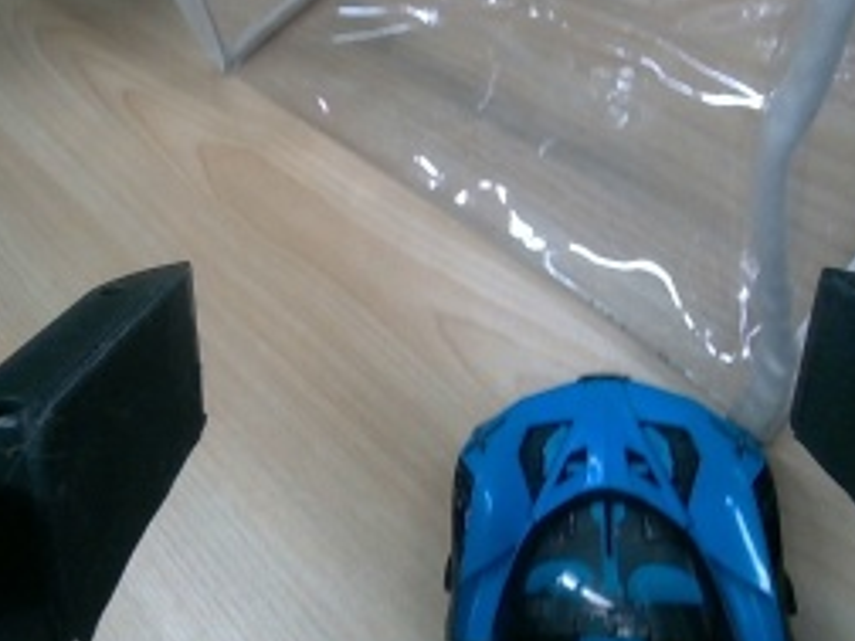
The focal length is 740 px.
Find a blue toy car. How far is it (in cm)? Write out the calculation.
Location: (615, 578)
Edges: (452, 527), (778, 527)
Size in pixels = 778 - 452 = 326 px
Real size ≈ 6.4 cm
Depth = focal length × real size / size in pixels = 740 × 6.4 / 326 = 14.5 cm
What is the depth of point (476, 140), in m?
0.252
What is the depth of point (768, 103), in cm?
23.2
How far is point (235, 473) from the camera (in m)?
0.202
